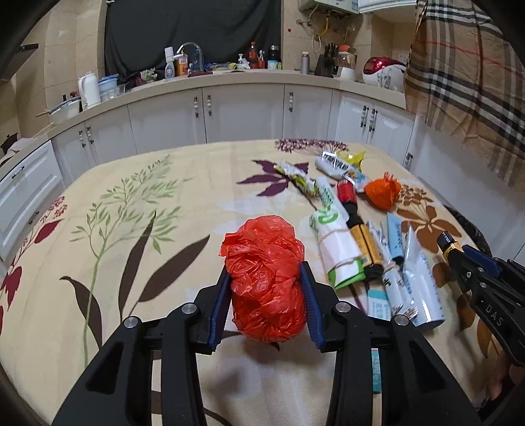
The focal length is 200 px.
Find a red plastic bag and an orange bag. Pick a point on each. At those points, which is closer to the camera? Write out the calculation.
Red plastic bag: pixel (265, 255), depth: about 10.5 cm
Orange bag: pixel (381, 191), depth: about 21.8 cm
Compare the depths: 10.5 < 21.8
Closer: red plastic bag
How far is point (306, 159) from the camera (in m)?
0.34
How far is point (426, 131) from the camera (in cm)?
50.0
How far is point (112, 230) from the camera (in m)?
0.20
